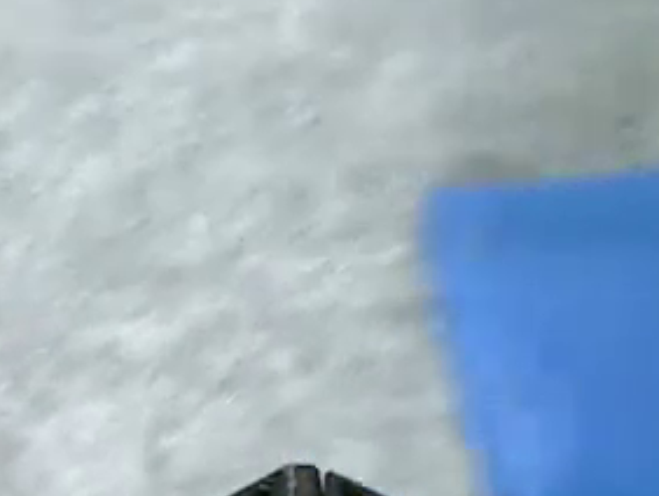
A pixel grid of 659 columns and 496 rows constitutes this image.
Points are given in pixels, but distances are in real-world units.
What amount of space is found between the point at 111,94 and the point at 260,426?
0.065 metres

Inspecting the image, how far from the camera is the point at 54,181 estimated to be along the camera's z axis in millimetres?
194

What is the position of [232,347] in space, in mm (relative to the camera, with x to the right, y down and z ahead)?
(-18, 18, 192)

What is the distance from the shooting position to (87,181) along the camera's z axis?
193 mm

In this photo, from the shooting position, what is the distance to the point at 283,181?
0.621ft

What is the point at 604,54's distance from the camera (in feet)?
0.588

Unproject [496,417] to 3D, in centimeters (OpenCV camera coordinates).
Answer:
(2.9, 2.9, 18.3)

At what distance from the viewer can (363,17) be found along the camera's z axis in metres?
0.186

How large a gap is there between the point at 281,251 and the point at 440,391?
3.8cm

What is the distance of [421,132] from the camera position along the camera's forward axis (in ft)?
0.610

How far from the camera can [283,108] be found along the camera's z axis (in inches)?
7.43

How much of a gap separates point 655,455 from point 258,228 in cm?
7.9

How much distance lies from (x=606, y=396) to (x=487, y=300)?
26 mm

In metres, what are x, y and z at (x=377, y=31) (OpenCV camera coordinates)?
(0.008, -0.037, 0.186)

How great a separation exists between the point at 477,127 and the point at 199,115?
1.92 inches

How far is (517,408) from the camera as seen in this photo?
18.2 centimetres

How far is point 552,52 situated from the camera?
18.0 cm

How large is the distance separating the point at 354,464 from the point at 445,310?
0.032 metres
